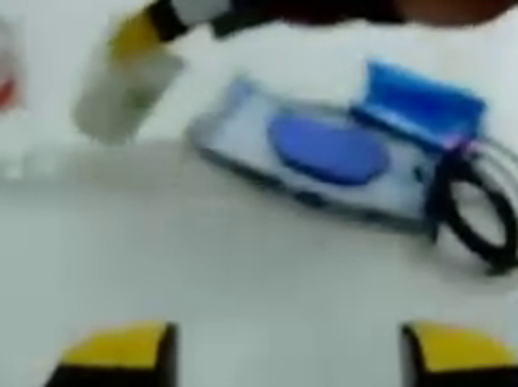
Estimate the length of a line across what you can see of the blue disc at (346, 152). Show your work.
Actual size: about 9.9 cm
Edges: (272, 143), (388, 157)
Size in the image = sqrt((388 - 272)^2 + (157 - 143)^2) = 117 px
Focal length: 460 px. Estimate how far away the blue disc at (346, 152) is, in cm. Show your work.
Depth = focal length * actual size / size in the image = 460 * 9.9 / 117 = 38.9 cm
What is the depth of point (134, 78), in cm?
27.0
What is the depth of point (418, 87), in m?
0.428
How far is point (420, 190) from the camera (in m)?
0.361
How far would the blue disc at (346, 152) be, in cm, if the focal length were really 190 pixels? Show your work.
Depth = focal length * actual size / size in the image = 190 * 9.9 / 117 = 16.1 cm
